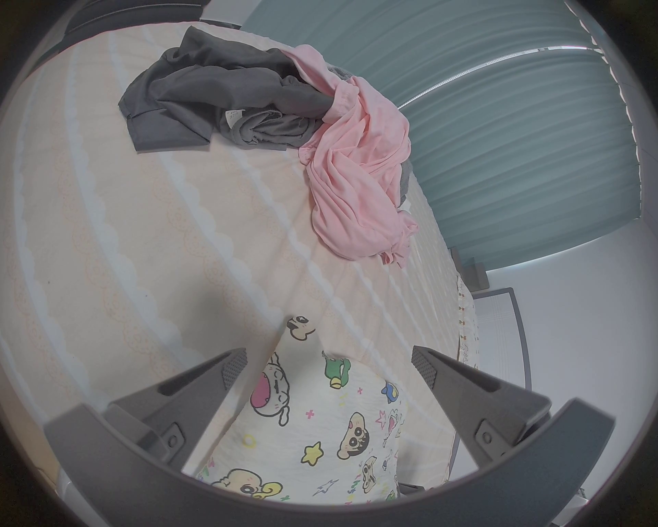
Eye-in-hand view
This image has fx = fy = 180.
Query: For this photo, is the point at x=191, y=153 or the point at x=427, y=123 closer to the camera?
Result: the point at x=191, y=153
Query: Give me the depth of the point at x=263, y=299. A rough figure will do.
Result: ~6 in
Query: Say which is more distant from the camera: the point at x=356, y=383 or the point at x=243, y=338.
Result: the point at x=356, y=383
